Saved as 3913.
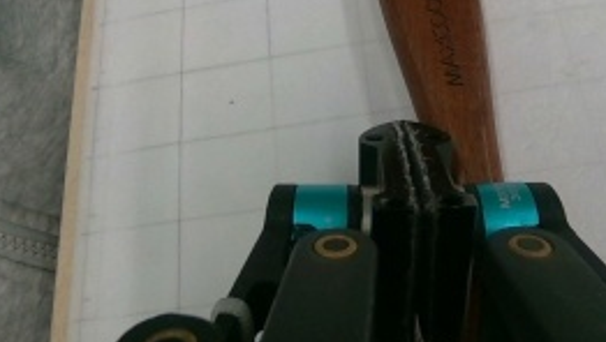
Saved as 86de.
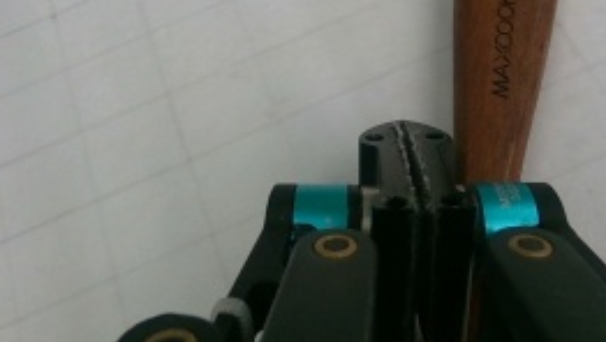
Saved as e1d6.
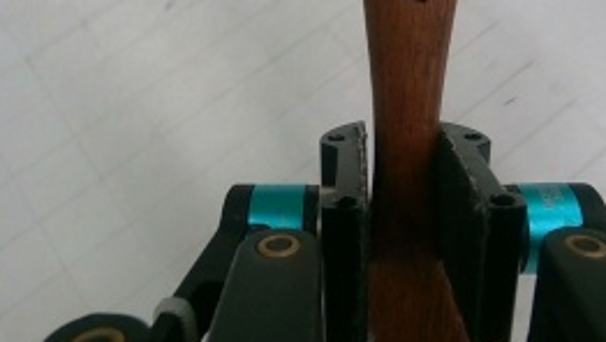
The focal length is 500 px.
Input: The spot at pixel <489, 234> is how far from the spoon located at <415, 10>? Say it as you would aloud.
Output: four centimetres
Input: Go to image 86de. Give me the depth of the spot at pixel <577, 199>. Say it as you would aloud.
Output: ten centimetres
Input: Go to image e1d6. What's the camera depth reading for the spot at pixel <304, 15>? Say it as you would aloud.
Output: nineteen centimetres
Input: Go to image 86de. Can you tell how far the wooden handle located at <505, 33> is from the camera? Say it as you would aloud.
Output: ten centimetres
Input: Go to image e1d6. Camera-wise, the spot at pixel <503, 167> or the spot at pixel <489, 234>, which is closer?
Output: the spot at pixel <489, 234>
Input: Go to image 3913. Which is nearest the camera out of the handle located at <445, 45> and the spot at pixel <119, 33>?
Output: the handle located at <445, 45>
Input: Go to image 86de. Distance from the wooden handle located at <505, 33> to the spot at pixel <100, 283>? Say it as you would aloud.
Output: eleven centimetres
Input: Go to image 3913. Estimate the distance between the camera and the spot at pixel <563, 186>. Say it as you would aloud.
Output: ten centimetres
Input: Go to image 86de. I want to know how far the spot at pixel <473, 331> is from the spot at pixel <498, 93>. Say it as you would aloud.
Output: five centimetres
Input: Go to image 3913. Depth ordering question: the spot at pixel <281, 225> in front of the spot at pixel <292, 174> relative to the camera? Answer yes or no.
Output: yes
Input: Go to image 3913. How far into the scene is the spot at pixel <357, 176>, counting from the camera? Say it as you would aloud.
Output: eleven centimetres
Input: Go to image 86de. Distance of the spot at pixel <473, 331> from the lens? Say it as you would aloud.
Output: eight centimetres
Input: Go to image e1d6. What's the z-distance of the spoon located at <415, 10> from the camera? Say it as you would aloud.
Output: eight centimetres
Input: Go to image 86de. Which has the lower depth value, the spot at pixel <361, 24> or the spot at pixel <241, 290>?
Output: the spot at pixel <241, 290>
